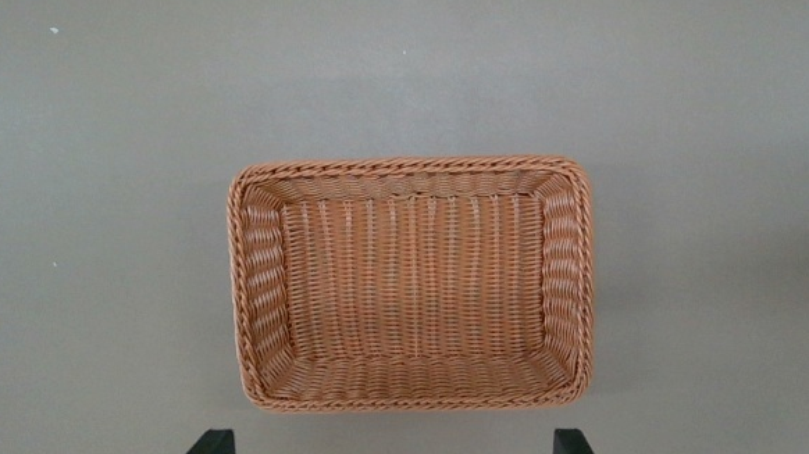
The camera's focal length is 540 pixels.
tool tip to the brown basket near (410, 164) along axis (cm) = 34.8
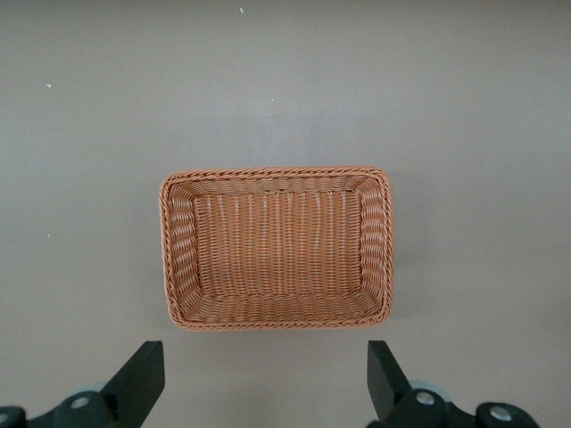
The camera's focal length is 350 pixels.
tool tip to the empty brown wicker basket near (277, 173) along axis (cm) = 35.2
